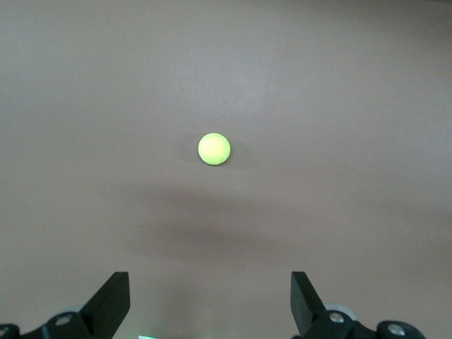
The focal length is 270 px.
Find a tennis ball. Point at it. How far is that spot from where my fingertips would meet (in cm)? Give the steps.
Where the fingertips would meet: at (211, 276), depth ≈ 16.4 cm
Tennis ball: at (214, 147), depth ≈ 55.7 cm
Ahead = object depth - fingertip depth = 55.7 - 16.4 = 39.3 cm
Right of the fingertips ≈ -1.8 cm
Down from the fingertips ≈ -11.2 cm
Distance = √(ahead² + right² + down²) = √(39.3² + (-1.8)² + (-11.2)²) = 40.9 cm
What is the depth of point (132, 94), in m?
0.580
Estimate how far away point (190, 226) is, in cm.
62.2
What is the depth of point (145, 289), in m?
0.646
